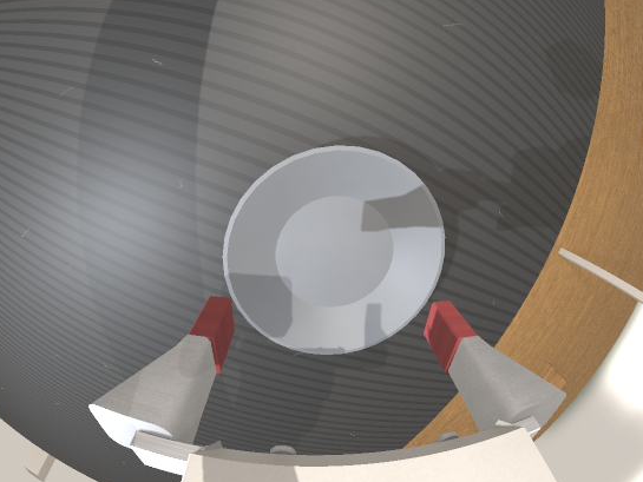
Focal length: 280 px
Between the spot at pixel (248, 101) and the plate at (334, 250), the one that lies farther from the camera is the plate at (334, 250).
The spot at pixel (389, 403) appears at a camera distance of 28.0 cm.
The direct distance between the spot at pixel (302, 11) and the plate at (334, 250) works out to 17.5 cm.
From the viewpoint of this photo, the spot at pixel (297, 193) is 18.2 cm away.
